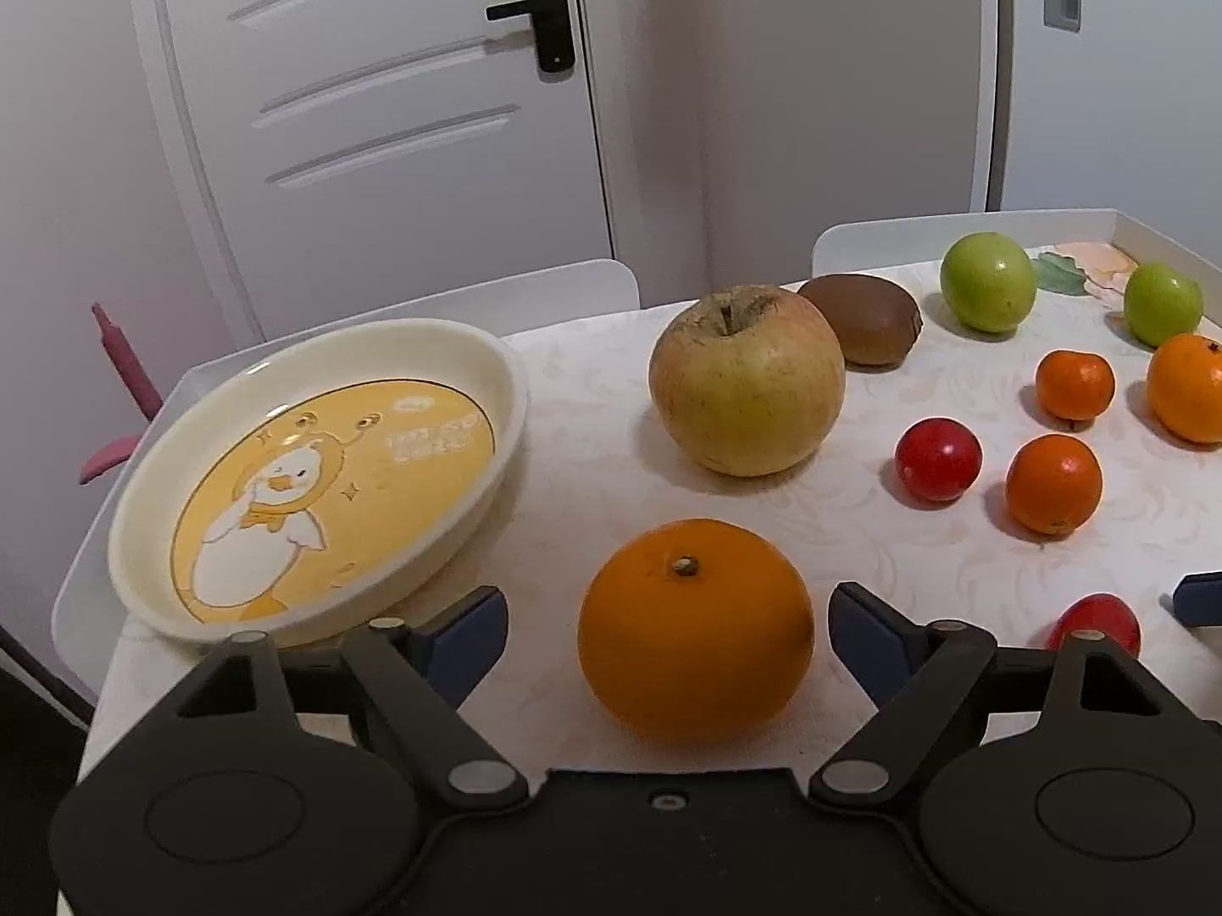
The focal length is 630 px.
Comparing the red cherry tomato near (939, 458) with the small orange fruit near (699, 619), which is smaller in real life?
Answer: red cherry tomato
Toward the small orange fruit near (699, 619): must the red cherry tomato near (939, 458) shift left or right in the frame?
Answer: left
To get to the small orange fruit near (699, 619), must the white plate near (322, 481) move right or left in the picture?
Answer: right
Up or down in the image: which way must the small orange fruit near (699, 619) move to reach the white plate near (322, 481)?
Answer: up
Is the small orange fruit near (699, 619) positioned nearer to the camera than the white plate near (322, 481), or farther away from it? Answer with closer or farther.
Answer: closer
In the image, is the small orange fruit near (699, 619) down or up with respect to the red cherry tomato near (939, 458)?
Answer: down
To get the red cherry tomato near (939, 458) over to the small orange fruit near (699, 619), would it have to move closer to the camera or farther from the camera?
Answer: closer
